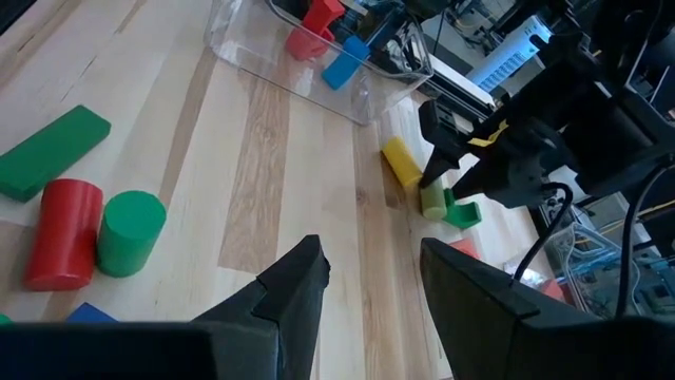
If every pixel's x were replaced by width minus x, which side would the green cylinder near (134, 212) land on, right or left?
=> Right
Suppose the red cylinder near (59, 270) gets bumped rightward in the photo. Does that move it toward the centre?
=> Yes
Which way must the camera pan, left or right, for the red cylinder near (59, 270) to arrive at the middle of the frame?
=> Left
